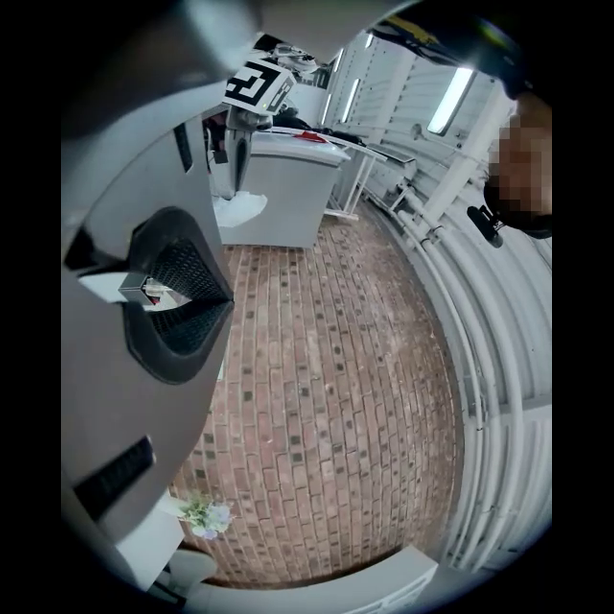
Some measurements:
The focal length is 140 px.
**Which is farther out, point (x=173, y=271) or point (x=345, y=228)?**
point (x=345, y=228)

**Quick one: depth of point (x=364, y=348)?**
69.0 cm

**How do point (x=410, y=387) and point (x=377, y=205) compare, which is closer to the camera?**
point (x=410, y=387)

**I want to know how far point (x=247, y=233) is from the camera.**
71.8 cm

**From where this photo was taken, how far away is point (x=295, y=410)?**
51.3 cm

